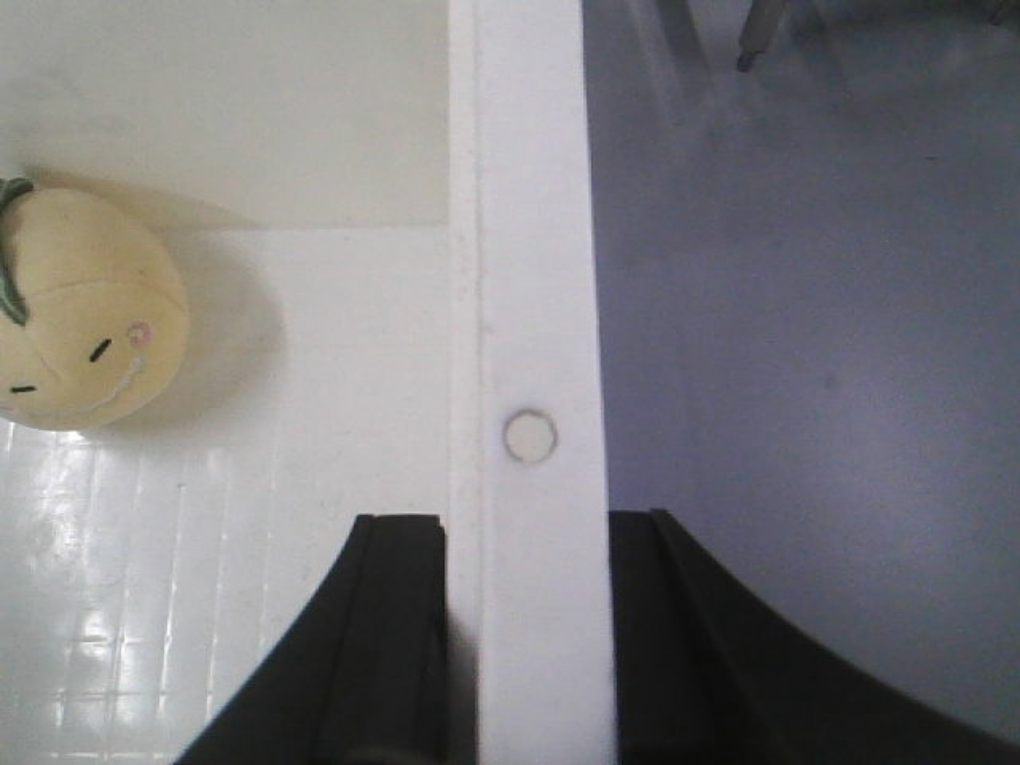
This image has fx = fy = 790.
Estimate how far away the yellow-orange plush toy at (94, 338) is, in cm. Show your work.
Actual size ≈ 8.4 cm
Opposite edges: (94, 196), (94, 426)
Size in pixels = 426 − 196 = 230 px
Distance from the camera = focal length × actual size ÷ size in pixels = 790 × 8.4 ÷ 230 = 28.9 cm
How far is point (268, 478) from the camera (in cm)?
31.3
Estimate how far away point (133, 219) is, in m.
0.31
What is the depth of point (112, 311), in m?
0.28
